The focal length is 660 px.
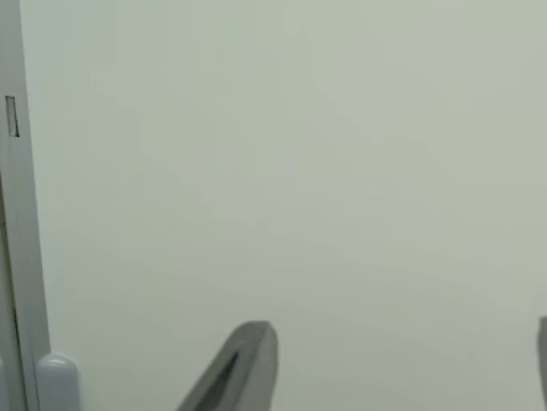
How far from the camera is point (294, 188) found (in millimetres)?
625

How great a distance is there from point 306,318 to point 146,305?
15.9cm

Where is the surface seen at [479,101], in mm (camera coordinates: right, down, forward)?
(187, -94, 587)

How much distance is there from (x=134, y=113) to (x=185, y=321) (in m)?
0.210

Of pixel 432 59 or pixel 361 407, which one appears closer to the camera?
pixel 432 59

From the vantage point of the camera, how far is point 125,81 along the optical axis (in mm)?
605

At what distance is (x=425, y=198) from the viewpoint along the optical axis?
2.033 ft

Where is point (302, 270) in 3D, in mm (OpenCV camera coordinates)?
(30, 65, 653)

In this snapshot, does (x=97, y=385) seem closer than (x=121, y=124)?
No

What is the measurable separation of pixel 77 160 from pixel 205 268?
5.86 inches

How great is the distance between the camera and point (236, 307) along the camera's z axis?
2.199ft

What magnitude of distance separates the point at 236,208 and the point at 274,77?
0.126 metres

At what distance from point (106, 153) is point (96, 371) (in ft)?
0.783

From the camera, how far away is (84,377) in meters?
0.718

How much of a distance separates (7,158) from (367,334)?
1.231 ft

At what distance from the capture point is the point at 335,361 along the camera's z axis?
68.5cm

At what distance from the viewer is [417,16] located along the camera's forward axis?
1.860 ft

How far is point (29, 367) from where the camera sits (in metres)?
0.720

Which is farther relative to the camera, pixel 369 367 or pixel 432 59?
pixel 369 367

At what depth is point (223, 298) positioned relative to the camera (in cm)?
67.0

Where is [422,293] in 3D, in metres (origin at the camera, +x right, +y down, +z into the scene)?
(0.153, 0.089, 0.653)
